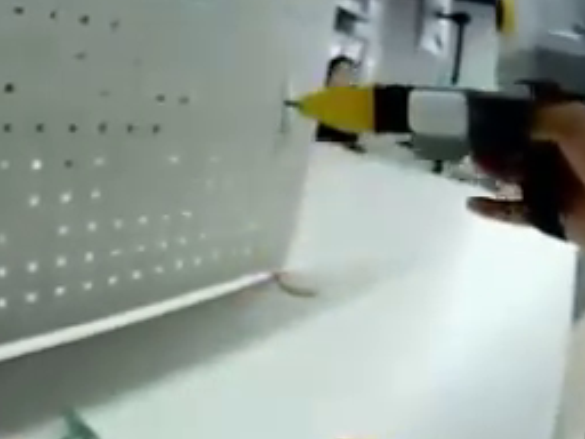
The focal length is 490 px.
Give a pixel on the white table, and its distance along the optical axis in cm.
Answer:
(190, 398), 33.7 cm

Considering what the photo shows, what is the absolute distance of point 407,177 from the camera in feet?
5.636

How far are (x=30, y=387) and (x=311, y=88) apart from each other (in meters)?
0.418

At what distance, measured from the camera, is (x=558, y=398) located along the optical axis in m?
0.451

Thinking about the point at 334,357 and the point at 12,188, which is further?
the point at 334,357

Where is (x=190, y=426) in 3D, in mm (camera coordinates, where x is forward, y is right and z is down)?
(309, -65, 143)

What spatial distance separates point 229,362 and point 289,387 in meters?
0.056

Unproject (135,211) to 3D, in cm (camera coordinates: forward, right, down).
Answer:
(38.2, -12.7, -0.7)

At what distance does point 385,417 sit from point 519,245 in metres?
0.888

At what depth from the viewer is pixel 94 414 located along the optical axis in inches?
11.40

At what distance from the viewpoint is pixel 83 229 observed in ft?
1.127

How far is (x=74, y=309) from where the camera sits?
0.358 meters

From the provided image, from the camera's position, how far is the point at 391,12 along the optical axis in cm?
420.5

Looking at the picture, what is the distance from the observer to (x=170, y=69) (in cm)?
36.4

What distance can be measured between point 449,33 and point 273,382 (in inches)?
82.80

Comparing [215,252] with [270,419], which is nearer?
[270,419]

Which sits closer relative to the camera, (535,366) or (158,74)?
(158,74)

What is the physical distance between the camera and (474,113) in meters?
0.227
